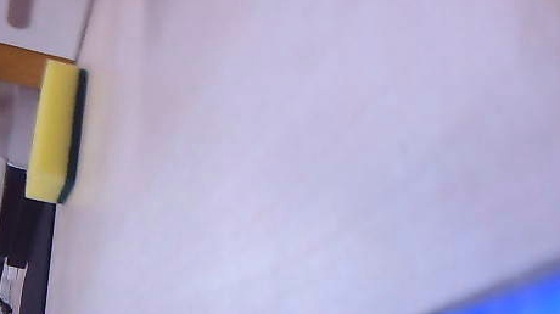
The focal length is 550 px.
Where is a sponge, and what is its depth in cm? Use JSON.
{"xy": [52, 167], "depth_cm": 44.8}
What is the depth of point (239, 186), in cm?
13.7
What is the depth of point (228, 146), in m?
0.148
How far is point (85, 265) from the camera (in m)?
0.341
